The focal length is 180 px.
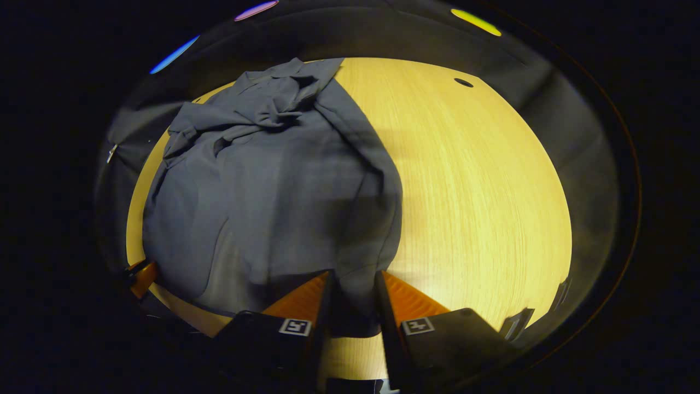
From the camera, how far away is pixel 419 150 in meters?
0.20

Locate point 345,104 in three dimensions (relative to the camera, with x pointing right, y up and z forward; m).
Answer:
(-0.008, 0.166, 0.227)

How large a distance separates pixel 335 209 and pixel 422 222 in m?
0.09

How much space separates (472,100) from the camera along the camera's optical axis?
23.9 cm

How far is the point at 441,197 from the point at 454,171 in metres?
0.05

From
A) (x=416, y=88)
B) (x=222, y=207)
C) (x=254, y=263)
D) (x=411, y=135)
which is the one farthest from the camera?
(x=416, y=88)

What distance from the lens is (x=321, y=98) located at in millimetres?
235

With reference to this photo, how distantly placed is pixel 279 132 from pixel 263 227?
0.15 meters

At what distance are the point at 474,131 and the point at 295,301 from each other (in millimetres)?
323

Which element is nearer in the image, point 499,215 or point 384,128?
point 499,215

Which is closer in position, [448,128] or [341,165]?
[341,165]

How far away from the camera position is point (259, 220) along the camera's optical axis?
0.517 ft

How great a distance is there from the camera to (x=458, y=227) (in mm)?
156

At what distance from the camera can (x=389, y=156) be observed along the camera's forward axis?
17.8 centimetres

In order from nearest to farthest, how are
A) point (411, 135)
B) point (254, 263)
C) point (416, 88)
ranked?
1. point (254, 263)
2. point (411, 135)
3. point (416, 88)

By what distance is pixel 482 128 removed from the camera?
207 mm

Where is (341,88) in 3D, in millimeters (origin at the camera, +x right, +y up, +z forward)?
(-17, 230, 253)

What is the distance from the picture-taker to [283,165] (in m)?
0.18

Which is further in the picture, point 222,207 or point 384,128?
point 384,128

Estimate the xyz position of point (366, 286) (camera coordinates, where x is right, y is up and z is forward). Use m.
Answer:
(0.013, -0.081, 0.131)

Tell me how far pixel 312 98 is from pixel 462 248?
0.31 metres

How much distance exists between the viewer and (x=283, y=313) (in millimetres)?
76

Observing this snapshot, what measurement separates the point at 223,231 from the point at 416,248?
0.677 feet
